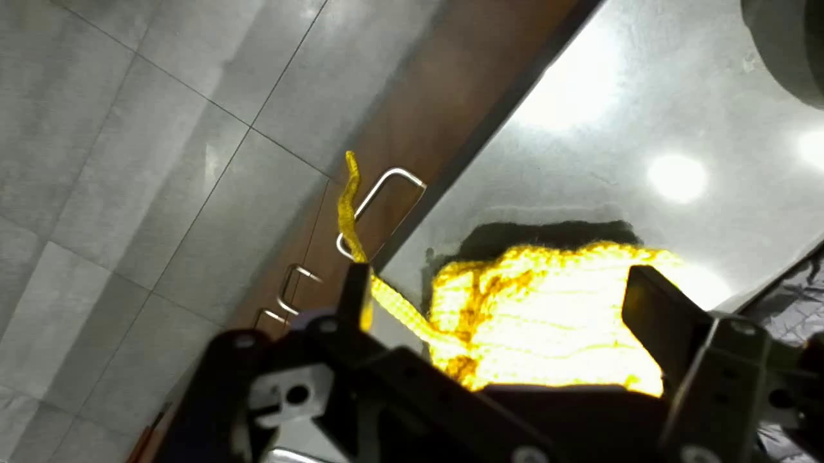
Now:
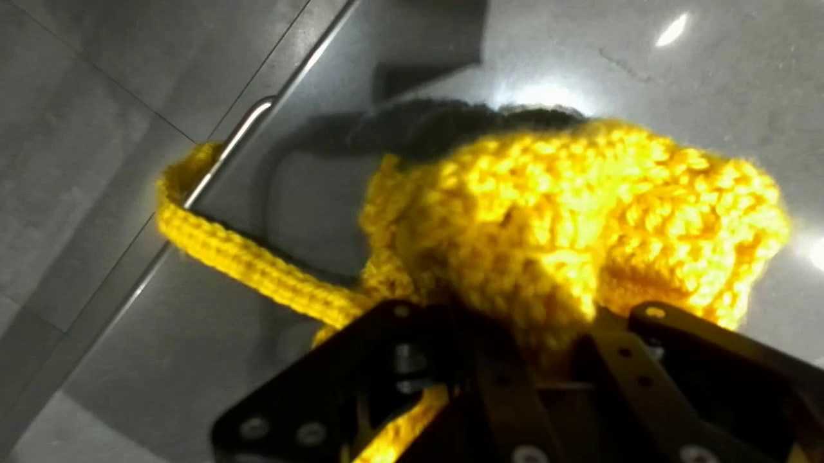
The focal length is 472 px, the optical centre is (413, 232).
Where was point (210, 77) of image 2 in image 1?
[252, 64]
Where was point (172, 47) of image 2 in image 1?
[215, 41]
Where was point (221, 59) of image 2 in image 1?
[260, 47]
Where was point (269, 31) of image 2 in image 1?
[300, 19]
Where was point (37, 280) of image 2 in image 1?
[121, 251]
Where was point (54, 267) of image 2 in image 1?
[135, 239]
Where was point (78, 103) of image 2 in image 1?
[139, 97]
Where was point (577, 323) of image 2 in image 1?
on the gripper
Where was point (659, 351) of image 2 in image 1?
on the gripper
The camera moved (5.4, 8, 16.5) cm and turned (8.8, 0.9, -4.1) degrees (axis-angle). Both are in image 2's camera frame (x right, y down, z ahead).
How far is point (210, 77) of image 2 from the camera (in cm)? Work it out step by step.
In image 1: (252, 64)
Lens distortion: small
Corrected for the turn = (252, 64) rotated by (-8.8, -0.9, 4.1) degrees = (260, 131)
Shift in y = 131 - 77 = 54 px
Pixels from centre = 131 - 232 = -101 px
Depth = (focal length × move down - pixels from centre × move ahead) / shift = (472 × 8 - (-101) × 16.5) / 54 = (3776 - (-1666.5)) / 54 = 5442.5 / 54 = 100.8 cm
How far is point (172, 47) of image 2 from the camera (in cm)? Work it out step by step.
In image 1: (215, 41)
Lens distortion: small
Corrected for the turn = (215, 41) rotated by (-8.8, -0.9, 4.1) degrees = (227, 107)
Shift in y = 107 - 47 = 60 px
Pixels from centre = 107 - 232 = -125 px
Depth = (focal length × move down - pixels from centre × move ahead) / shift = (472 × 8 - (-125) × 16.5) / 60 = (3776 - (-2062.5)) / 60 = 5838.5 / 60 = 97.3 cm
